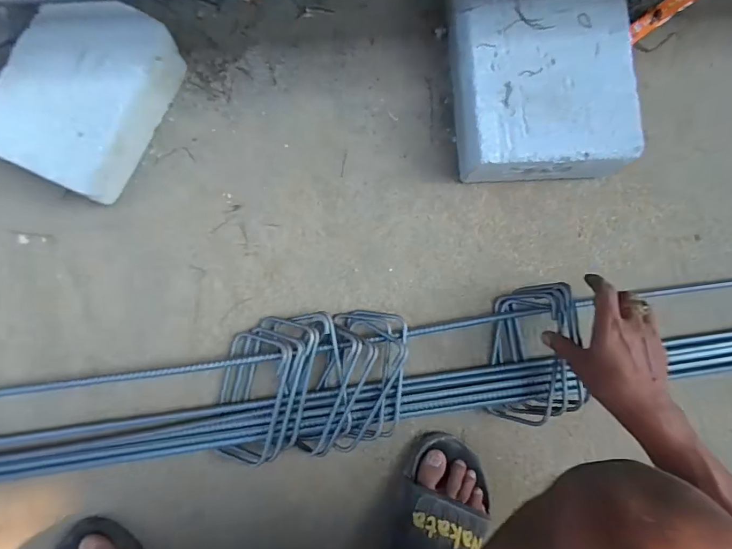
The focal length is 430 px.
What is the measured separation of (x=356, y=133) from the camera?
545 millimetres

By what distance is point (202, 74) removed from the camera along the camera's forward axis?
53.7 cm

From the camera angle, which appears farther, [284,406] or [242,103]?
[242,103]

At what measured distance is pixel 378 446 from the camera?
518 mm

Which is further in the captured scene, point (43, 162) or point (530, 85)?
point (530, 85)

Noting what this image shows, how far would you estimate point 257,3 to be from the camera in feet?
1.813

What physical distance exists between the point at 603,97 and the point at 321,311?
408 mm

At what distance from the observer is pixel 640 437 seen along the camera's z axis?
0.380 meters

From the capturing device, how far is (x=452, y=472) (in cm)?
49.2

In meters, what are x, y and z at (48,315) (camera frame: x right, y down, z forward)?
(-0.363, 0.048, 0.500)

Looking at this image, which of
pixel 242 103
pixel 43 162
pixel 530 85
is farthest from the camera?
pixel 242 103

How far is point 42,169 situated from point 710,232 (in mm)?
798

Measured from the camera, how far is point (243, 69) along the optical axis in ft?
1.780

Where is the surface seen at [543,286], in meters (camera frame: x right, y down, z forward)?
(0.212, 0.015, 0.509)

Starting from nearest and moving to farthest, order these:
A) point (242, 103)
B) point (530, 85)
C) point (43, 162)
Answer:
1. point (43, 162)
2. point (530, 85)
3. point (242, 103)

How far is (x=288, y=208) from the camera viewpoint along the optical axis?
0.530 metres

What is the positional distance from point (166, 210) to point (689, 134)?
0.684 metres

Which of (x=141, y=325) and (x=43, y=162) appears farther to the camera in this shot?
(x=141, y=325)

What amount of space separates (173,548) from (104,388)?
19.5 cm

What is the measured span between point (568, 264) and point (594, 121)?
0.568 ft

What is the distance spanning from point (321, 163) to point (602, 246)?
1.243ft

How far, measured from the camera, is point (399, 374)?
1.624ft

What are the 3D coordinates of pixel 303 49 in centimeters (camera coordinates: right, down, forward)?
(-7.8, -28.0, 54.8)
